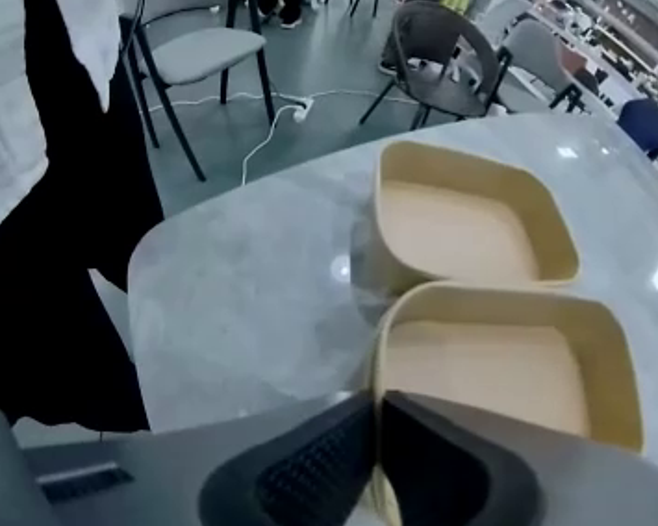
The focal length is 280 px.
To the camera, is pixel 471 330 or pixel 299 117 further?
pixel 299 117

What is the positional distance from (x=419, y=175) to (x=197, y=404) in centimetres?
22.2

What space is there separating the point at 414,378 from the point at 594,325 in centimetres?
12.5

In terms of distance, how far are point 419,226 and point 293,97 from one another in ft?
4.929

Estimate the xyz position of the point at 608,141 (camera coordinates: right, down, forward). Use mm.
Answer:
(627, -281, 409)

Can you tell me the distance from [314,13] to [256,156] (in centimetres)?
214.8

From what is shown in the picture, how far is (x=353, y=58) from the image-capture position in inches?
70.23

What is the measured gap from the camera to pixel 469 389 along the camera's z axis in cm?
14.2

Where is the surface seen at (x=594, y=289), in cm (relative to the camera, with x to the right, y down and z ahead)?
(26.8, 3.1, 20.8)

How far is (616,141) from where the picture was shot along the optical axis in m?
0.427

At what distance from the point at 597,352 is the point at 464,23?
1.475 meters

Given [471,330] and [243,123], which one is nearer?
[471,330]

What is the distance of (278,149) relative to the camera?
4.051 feet

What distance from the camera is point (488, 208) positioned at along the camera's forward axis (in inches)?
8.13

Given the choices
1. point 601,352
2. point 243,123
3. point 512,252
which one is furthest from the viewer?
point 243,123

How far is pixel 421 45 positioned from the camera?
0.991 metres

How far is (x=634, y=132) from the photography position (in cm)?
125.2

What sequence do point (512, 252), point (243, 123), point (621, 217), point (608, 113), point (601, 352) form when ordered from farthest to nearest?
1. point (608, 113)
2. point (243, 123)
3. point (621, 217)
4. point (512, 252)
5. point (601, 352)

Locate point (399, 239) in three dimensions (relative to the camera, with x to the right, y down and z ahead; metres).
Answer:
(0.052, -0.017, 0.203)

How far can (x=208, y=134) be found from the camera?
4.042 feet

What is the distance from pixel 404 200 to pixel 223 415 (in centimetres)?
19.4

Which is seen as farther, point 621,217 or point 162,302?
point 621,217

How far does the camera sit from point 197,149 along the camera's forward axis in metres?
1.182
